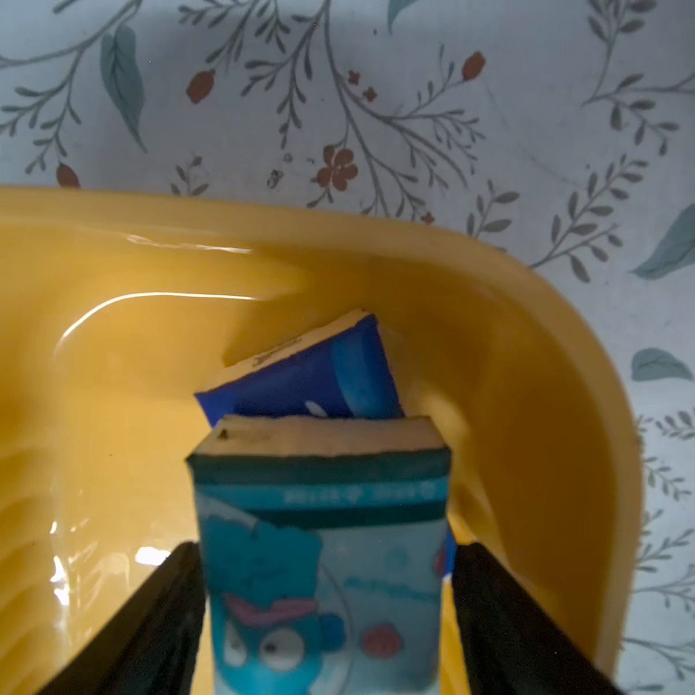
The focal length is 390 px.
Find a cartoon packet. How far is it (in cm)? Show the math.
Position in the image: (322, 498)
Edge pixels: (201, 555), (445, 555)
Span in pixels = 445 - 201 = 244 px
True span ≈ 4.6 cm
Distance = focal length * true span / span in pixels = 390 * 4.6 / 244 = 7.4 cm
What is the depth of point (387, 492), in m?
0.071
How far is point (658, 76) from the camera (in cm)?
12.2
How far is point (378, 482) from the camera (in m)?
0.071
